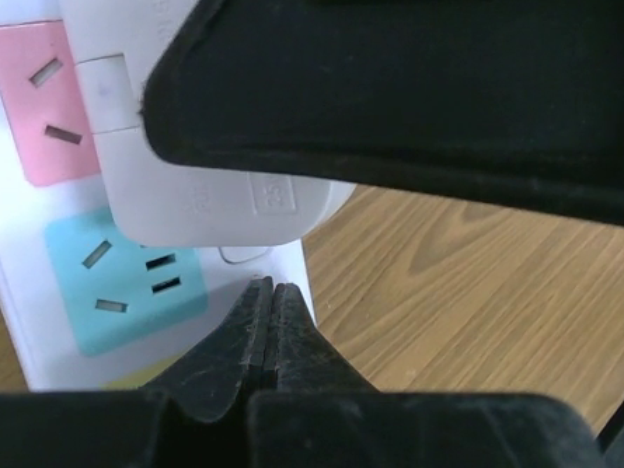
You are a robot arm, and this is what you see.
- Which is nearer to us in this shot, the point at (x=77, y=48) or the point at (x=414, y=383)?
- That's the point at (x=77, y=48).
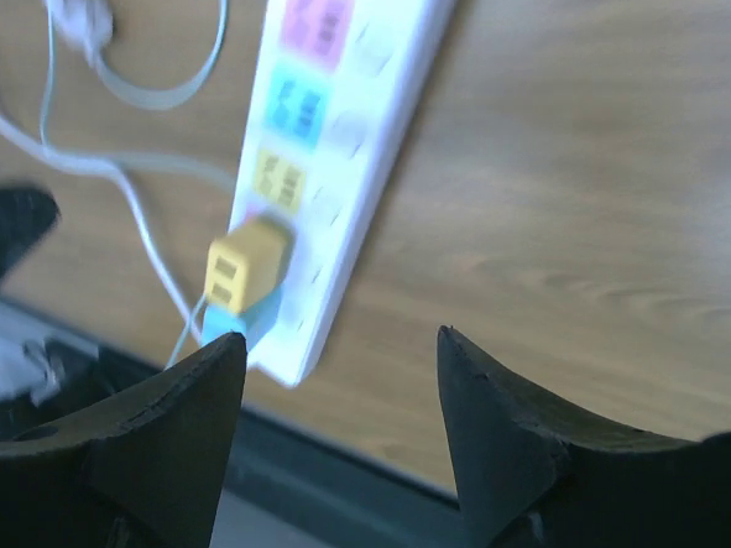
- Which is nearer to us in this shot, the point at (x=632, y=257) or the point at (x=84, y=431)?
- That's the point at (x=84, y=431).
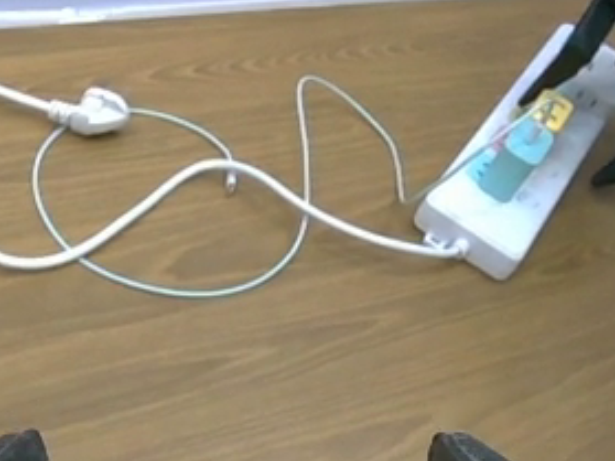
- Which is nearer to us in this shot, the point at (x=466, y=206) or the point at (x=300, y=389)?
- That's the point at (x=300, y=389).
